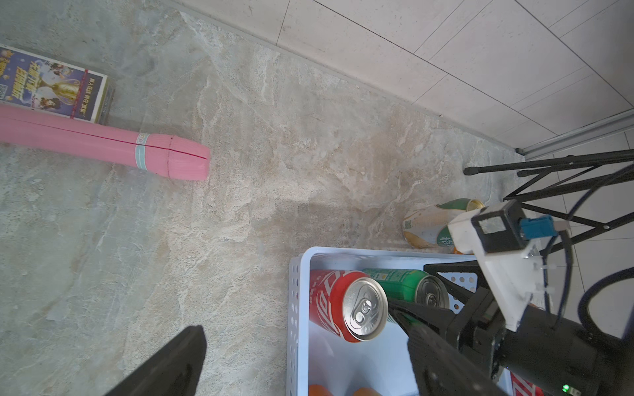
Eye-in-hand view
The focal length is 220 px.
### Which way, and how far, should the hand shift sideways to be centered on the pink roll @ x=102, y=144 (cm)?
20.1 cm to the left, approximately.

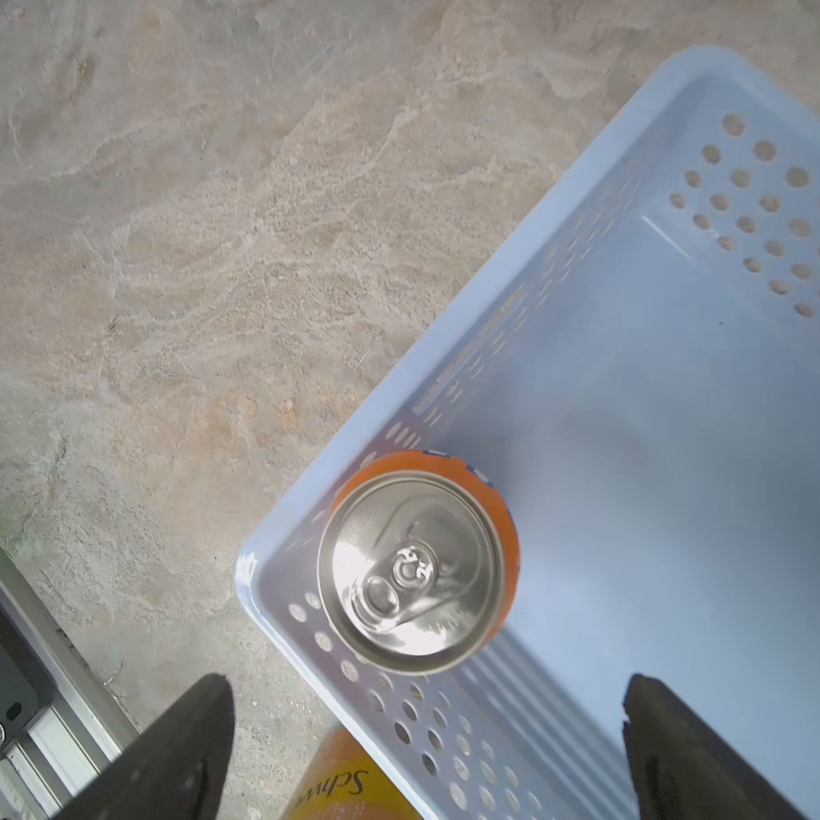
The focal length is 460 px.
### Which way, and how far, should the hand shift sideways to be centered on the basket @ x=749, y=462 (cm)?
16.0 cm to the right, approximately.

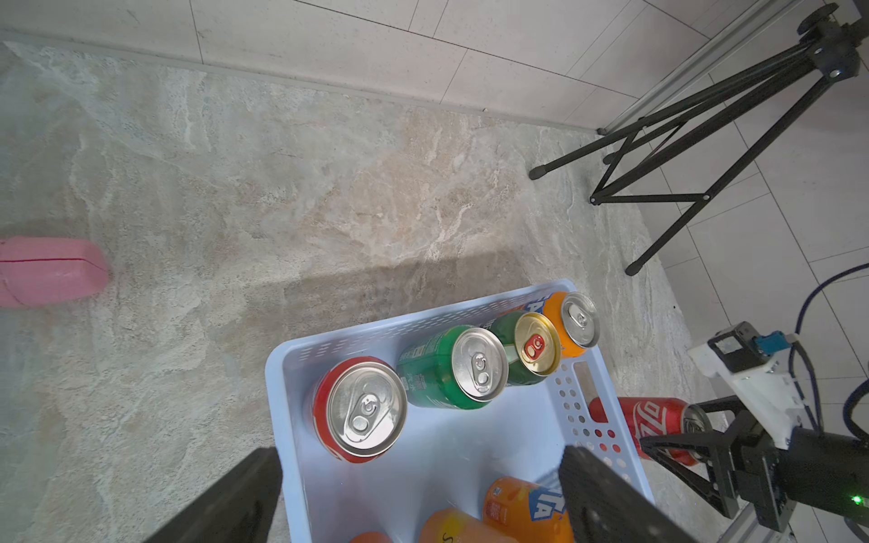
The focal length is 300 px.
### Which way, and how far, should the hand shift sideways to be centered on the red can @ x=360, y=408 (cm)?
3.8 cm to the left, approximately.

